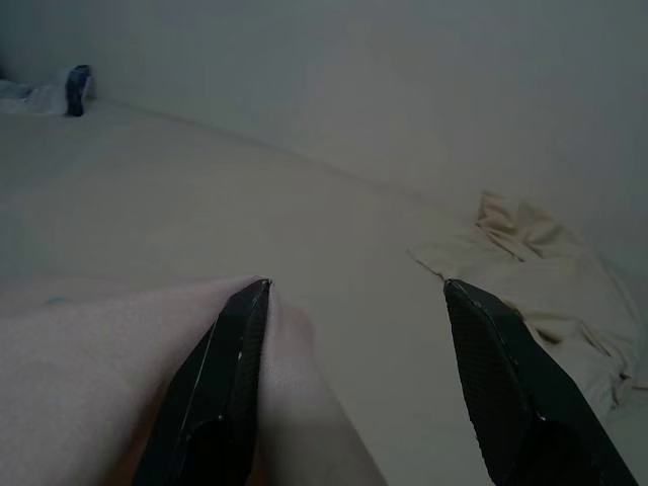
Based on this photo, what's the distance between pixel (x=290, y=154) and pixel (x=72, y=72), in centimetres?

57.2

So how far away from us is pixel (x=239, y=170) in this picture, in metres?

0.832

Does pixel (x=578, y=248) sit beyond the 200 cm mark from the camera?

No

